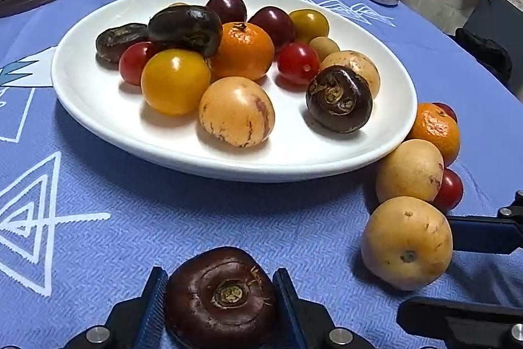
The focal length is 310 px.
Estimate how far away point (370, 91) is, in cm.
16.4
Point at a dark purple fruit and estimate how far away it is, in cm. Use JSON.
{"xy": [232, 10], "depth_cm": 22.2}
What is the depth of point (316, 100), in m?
0.171
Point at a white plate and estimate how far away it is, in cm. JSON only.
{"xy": [93, 93], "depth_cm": 18.1}
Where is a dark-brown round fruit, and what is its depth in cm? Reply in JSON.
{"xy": [220, 297], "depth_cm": 10.6}
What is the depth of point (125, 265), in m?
0.130
